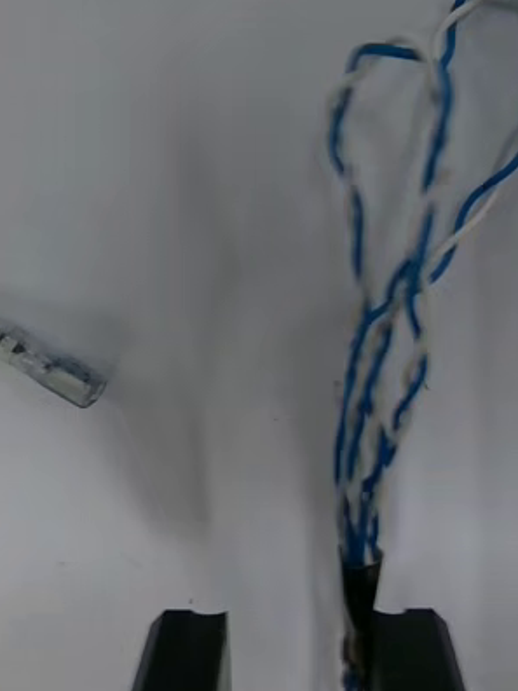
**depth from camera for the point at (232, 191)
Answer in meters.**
Approx. 0.10 meters.

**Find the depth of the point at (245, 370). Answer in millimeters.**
Approx. 108 millimeters.

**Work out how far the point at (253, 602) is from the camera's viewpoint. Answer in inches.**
Approx. 5 inches.

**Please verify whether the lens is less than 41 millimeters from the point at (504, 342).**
No.

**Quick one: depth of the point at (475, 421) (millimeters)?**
Approx. 107 millimeters.

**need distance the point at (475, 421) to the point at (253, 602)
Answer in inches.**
Approx. 2 inches.

